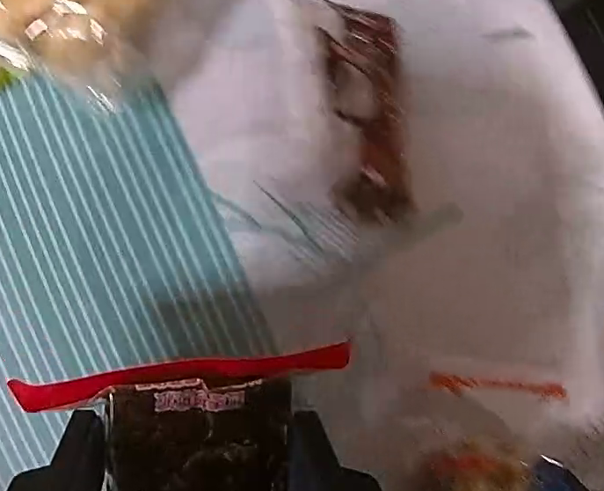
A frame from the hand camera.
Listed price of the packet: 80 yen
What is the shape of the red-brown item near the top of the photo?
Roughly rectangular and elongated
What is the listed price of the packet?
80 yen
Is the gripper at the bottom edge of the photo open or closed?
Open, with its jaws apart
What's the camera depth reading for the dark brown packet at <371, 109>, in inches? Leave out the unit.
7.0
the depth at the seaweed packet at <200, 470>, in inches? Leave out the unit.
4.0
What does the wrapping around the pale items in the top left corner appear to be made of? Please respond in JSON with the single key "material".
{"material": "clear plastic"}
